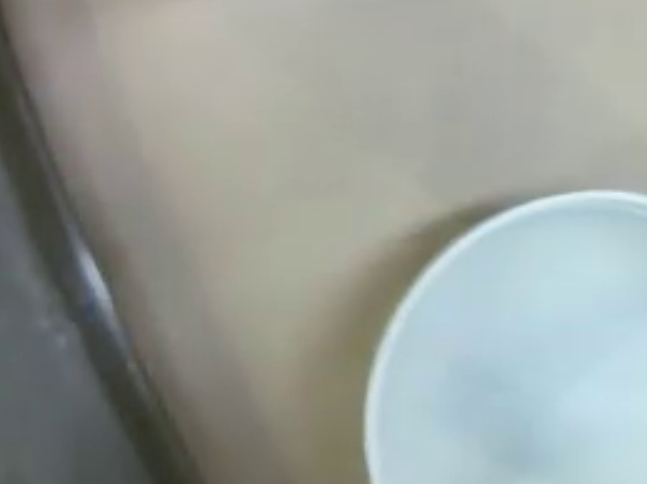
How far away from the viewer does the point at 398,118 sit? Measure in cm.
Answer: Roughly 24.5 cm
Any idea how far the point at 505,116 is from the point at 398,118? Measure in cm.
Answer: Roughly 3.0 cm
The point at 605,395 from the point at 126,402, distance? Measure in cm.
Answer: Roughly 13.8 cm
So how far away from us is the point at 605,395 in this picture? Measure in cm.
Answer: Roughly 25.3 cm
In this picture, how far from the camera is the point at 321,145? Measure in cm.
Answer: Roughly 24.5 cm
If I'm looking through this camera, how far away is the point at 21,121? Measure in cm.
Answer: Roughly 23.8 cm
